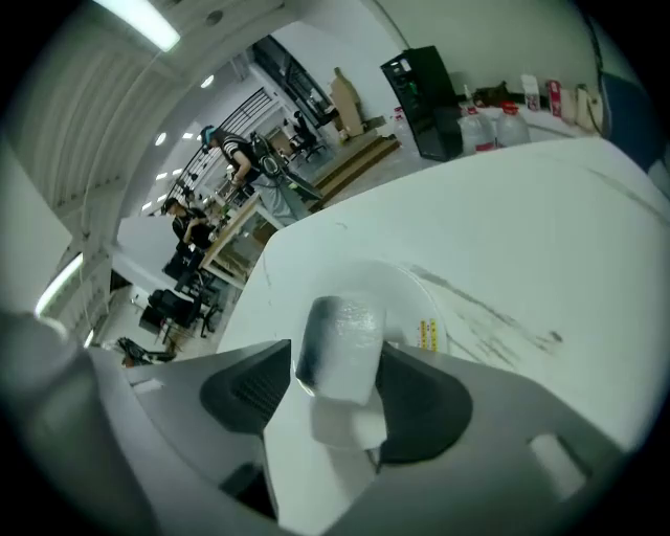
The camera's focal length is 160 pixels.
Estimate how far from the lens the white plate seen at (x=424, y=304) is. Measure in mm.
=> 116
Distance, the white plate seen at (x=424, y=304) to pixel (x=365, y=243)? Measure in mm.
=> 106
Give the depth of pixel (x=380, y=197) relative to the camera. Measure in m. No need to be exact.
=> 0.23
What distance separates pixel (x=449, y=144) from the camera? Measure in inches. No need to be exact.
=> 45
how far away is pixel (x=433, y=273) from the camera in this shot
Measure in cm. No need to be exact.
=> 13
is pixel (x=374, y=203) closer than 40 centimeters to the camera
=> Yes
